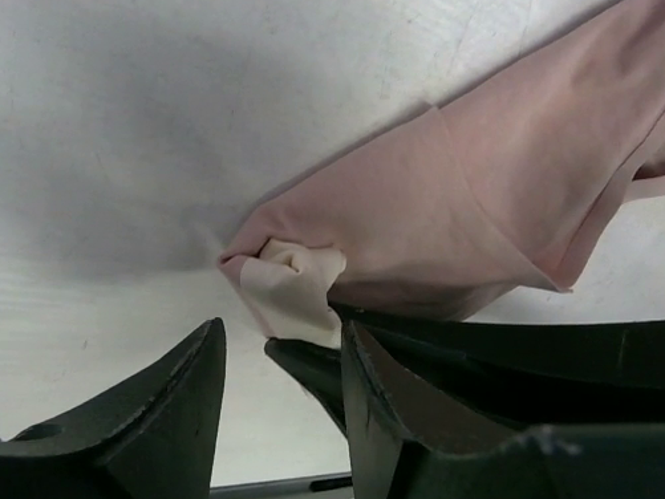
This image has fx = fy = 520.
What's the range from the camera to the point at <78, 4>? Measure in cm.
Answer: 10.7 cm.
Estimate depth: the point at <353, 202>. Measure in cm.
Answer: I'd say 16.9 cm.
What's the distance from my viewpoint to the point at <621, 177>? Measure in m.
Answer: Roughly 0.207 m from the viewpoint.
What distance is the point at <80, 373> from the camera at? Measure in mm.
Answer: Its depth is about 171 mm.
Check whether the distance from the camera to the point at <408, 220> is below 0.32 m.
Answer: Yep
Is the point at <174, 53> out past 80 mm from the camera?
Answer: Yep
